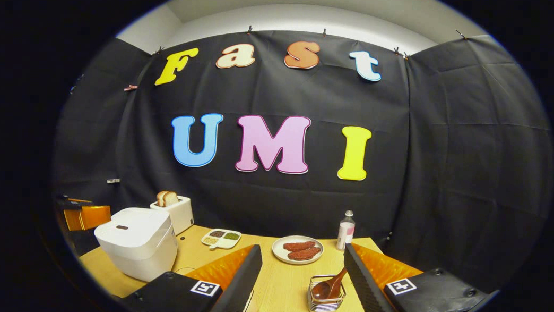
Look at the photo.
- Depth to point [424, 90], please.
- About 0.701 m.
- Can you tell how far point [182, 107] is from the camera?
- About 0.823 m.
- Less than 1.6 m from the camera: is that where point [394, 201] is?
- Yes.
